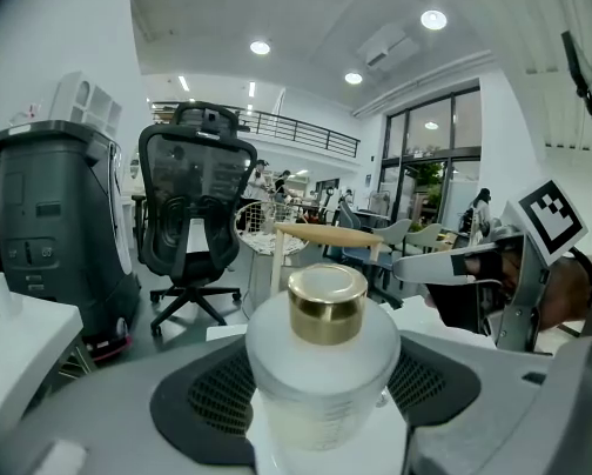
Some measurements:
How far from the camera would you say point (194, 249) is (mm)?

775mm.

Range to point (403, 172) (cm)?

493.6cm.

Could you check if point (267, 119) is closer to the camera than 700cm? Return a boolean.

True

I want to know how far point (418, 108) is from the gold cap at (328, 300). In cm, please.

709.7cm.

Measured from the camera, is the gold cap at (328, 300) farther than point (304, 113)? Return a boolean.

False

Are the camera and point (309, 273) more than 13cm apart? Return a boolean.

False

